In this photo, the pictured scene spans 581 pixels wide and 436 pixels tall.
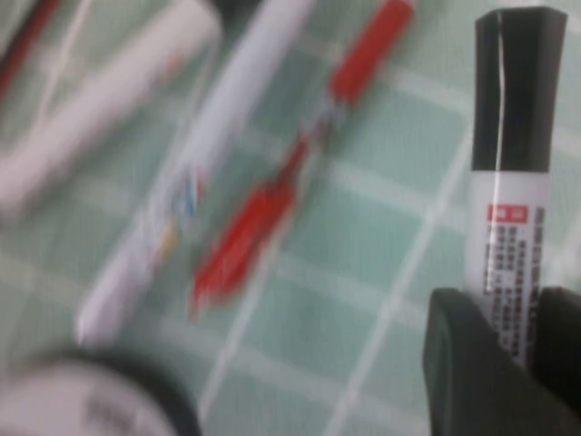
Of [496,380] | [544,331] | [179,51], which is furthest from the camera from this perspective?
[179,51]

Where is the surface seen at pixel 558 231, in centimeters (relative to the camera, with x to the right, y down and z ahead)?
(10.2, 0.3, 20.5)

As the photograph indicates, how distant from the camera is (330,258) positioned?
0.208m

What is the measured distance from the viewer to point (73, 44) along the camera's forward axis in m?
0.206

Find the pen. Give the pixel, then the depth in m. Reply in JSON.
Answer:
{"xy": [508, 182], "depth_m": 0.107}

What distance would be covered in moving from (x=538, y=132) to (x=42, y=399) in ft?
0.622

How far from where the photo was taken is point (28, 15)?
206 millimetres

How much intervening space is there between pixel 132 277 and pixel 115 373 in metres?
0.037

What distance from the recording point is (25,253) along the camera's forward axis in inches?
8.33

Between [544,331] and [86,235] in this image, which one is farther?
[86,235]

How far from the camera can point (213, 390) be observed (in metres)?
0.212

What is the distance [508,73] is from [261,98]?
0.359ft

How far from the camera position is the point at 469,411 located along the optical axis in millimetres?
76

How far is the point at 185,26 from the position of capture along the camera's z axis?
195 millimetres

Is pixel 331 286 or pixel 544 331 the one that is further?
pixel 331 286

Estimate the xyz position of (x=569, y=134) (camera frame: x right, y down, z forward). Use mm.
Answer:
(105, -33, 202)

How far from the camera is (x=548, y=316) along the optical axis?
104 mm

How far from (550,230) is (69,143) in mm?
179
